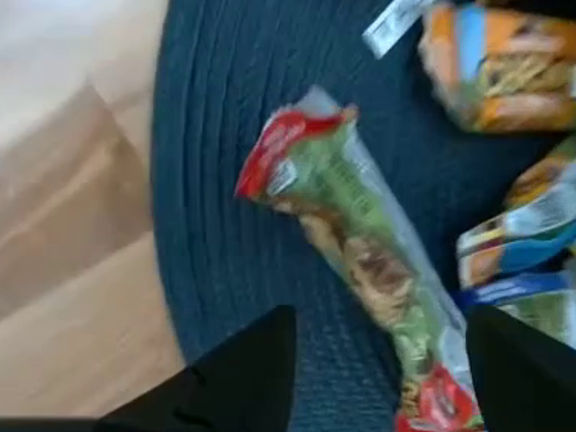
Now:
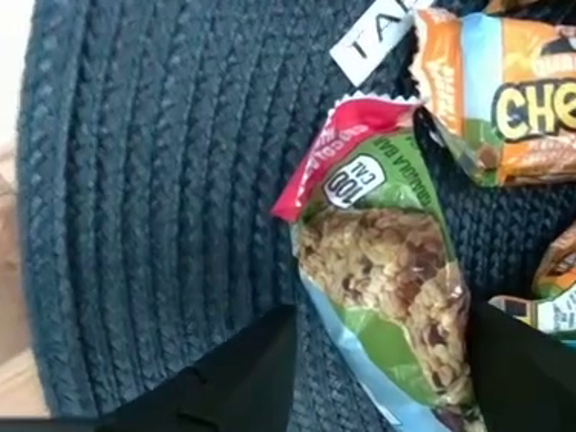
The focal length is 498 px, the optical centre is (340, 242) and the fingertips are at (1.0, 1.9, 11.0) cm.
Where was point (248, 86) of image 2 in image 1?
[309, 52]
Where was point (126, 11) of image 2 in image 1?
out of view
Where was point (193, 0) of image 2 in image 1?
out of view
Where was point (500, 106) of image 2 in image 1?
[482, 72]
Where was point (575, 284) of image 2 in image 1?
[533, 200]
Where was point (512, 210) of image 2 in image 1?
[493, 153]
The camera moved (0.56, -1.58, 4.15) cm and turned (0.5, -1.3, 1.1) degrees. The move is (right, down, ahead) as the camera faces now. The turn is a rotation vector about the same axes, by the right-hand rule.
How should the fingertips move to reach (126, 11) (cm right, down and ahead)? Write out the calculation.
Same point in image 1: out of view, so can't triangulate
Estimated depth ≈ 9.0 cm
Right of the camera = (x - centre x) * depth / focal length = (126 - 340) * 9.0 / 498 = -3.9 cm
Down from the camera = (y - centre y) * depth / focal length = (11 - 242) * 9.0 / 498 = -4.2 cm
From the fingertips = (right, down, depth) - fingertips = (-3.9, -4.2, 9.0) - (1.0, 1.9, 11.0) = (-4.9, -6.1, -2.0) cm
If I closed now, would that point be between the fingertips? no
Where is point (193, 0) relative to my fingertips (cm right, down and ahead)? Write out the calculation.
Same point in image 1: out of view, so can't triangulate
Estimated depth ≈ 9.3 cm
Right of the camera = (x - centre x) * depth / focal length = (193 - 340) * 9.3 / 498 = -2.7 cm
Down from the camera = (y - centre y) * depth / focal length = (0 - 242) * 9.3 / 498 = -4.5 cm
From the fingertips = (right, down, depth) - fingertips = (-2.7, -4.5, 9.3) - (1.0, 1.9, 11.0) = (-3.7, -6.4, -1.7) cm
If I closed now, would that point be between the fingertips? no
